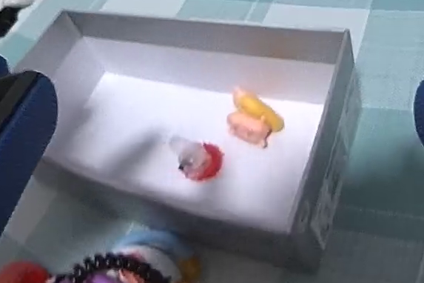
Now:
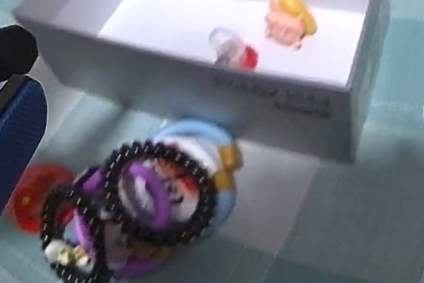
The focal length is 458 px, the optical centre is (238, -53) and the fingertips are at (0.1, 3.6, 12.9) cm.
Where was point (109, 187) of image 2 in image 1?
out of view
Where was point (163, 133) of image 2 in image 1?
[126, 243]
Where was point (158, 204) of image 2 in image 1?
out of view
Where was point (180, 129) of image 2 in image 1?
[142, 239]
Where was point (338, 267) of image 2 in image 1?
out of view
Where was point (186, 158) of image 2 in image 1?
[148, 269]
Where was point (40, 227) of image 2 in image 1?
out of view
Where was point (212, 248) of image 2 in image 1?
out of view
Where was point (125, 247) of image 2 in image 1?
out of view
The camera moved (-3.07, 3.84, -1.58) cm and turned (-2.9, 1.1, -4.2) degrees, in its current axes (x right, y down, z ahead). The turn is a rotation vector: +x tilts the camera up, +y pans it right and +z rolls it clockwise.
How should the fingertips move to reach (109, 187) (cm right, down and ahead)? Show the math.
Same point in image 1: out of view, so can't triangulate
Depth by eye ≈ 16.1 cm
Right of the camera ≈ -5.2 cm
Down from the camera ≈ 9.6 cm
Offset = (right, down, depth) − fingertips = (-5.2, 9.6, 16.1) − (0.1, 3.6, 12.9) = (-5.3, 6.0, 3.2) cm
Between the fingers? no
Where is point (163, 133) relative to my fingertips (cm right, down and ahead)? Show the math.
Same point in image 1: (126, 243)
Lens distortion: too large to triangulate
Depth by eye ≈ 20.3 cm
Right of the camera ≈ -3.5 cm
Down from the camera ≈ 8.8 cm
Offset = (right, down, depth) − fingertips = (-3.5, 8.8, 20.3) − (0.1, 3.6, 12.9) = (-3.6, 5.2, 7.4) cm
Between the fingers? no
